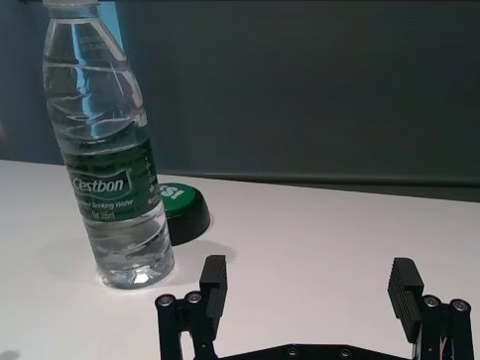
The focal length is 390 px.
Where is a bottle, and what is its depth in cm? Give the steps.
Pixel: (102, 146)
Opposite edges: (57, 141), (146, 117)
Size in the image = √((146 − 57)² + (141 − 117)²) = 92 px
True size ≈ 6.2 cm
Distance from the camera = focal length × true size ÷ size in the image = 390 × 6.2 ÷ 92 = 26.3 cm
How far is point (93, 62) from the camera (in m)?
0.242
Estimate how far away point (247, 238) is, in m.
0.390
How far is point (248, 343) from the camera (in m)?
0.274
